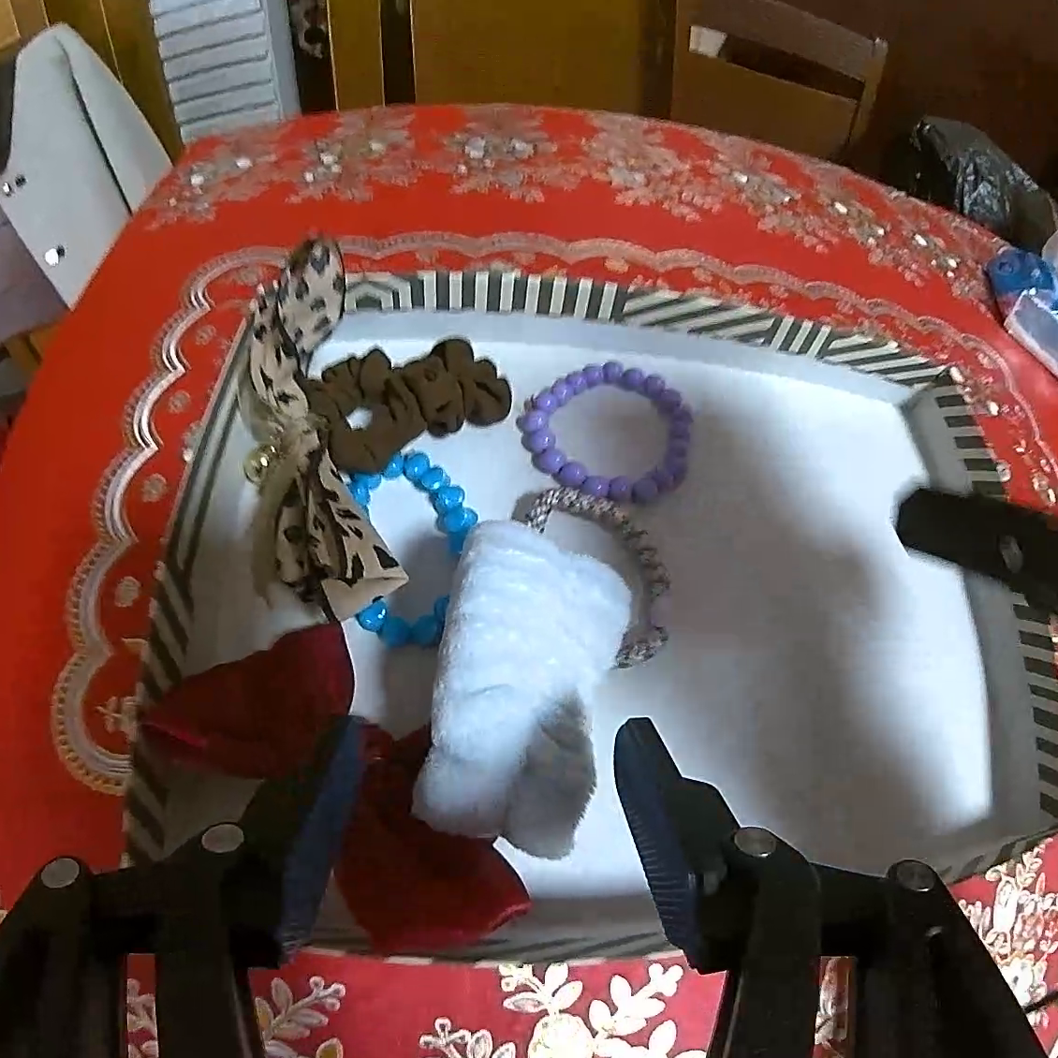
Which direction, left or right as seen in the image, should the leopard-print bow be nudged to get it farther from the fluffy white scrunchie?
left
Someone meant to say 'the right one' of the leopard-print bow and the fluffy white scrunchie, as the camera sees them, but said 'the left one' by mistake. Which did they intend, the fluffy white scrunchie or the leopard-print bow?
the fluffy white scrunchie
